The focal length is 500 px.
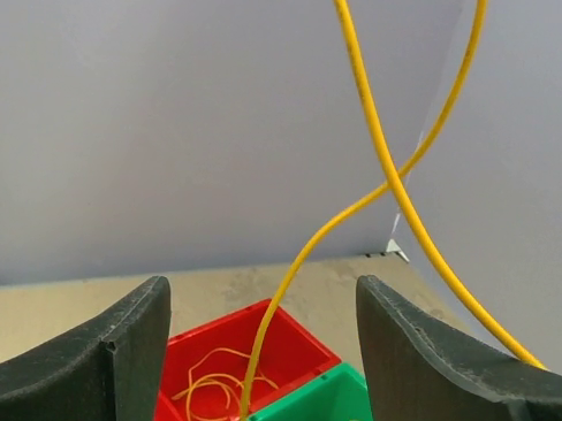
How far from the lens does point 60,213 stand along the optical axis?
678 mm

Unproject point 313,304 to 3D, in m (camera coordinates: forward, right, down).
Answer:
(0.710, 0.046, 0.134)

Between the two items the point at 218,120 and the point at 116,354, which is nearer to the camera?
the point at 116,354

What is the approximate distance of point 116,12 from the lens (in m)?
0.582

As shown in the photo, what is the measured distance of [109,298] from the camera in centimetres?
65.8

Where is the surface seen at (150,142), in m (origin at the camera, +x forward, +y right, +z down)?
(0.673, -0.176, -0.092)

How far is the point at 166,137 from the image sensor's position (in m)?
0.678

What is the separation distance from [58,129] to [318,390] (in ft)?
1.458

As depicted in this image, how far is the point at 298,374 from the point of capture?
55.2cm

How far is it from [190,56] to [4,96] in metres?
0.227

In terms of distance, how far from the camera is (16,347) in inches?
22.10

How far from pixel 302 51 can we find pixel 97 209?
0.357 metres

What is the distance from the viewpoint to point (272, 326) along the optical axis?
571mm

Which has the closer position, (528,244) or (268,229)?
(528,244)

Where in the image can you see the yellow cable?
(397, 185)

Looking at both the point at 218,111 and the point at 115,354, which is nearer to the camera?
the point at 115,354

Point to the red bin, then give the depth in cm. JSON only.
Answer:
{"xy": [288, 341], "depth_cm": 55.5}

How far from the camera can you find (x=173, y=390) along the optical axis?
518mm
